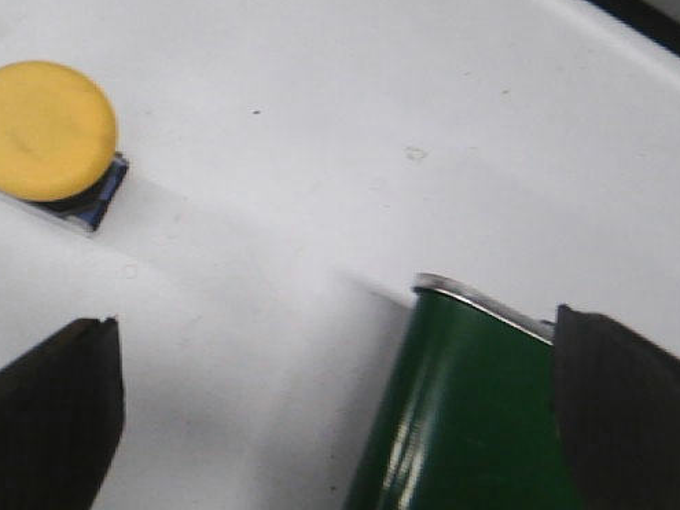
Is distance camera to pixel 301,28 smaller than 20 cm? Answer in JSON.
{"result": false}
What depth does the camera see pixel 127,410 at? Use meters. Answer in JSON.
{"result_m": 0.242}
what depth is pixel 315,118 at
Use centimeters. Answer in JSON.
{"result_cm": 27.8}
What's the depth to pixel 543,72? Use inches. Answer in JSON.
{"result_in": 12.4}
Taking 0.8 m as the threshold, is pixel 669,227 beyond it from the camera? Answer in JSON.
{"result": false}
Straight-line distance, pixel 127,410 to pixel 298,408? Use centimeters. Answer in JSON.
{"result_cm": 6.2}
